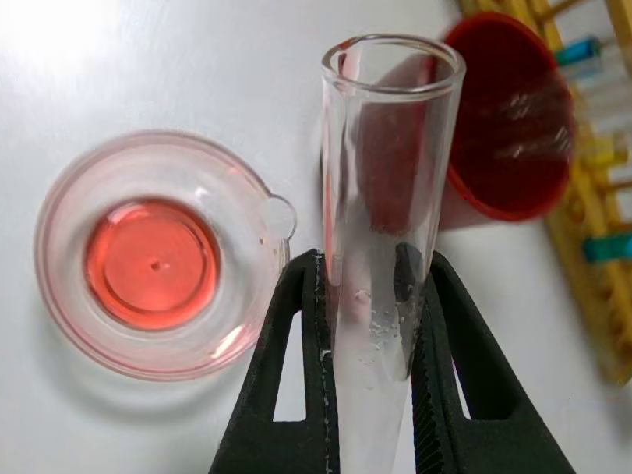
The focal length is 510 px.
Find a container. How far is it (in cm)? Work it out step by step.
Position in the image: (160, 253)
Endpoints: (110, 368), (203, 138)
Apparent size = √((203 − 110)² + (368 − 138)²) = 248 px
Real size ≈ 10.5 cm
Depth = focal length × real size / apparent size = 510 × 10.5 / 248 = 21.6 cm
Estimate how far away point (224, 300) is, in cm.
22.9
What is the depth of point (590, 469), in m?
0.355
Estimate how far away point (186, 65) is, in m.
0.222
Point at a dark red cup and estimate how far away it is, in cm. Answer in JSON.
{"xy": [510, 117], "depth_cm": 22.5}
